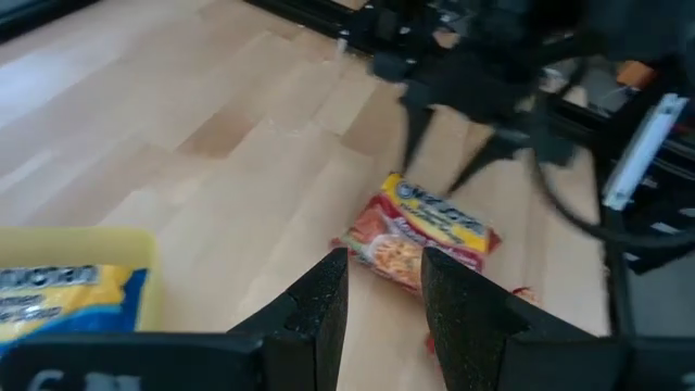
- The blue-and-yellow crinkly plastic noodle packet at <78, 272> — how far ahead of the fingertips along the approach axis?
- Around 10.3cm forward.
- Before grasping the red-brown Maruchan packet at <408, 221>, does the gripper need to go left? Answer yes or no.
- No.
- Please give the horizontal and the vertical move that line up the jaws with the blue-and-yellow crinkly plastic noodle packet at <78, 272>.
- Translate 19.1cm to the left and 6.9cm down.
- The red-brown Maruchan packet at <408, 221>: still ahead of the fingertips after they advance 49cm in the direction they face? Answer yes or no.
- No.
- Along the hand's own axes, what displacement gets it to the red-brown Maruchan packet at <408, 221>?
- The gripper should go 4.4cm to the right, 7.6cm down and 20.7cm forward.
